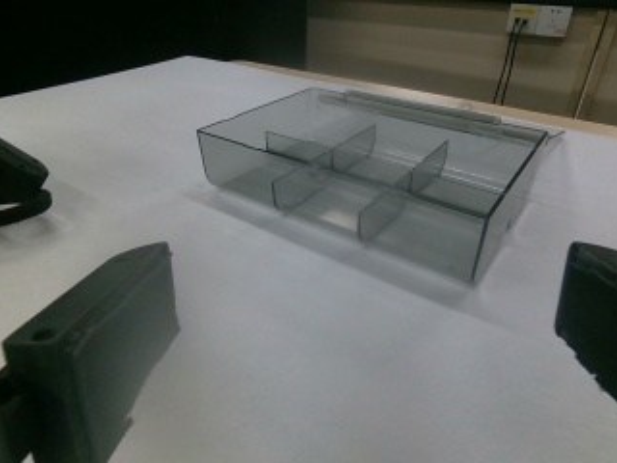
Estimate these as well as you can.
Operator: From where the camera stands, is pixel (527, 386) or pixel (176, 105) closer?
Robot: Pixel (527, 386).
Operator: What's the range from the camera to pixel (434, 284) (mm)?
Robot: 203 millimetres.
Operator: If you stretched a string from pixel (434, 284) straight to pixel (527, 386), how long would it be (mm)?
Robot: 62 millimetres.
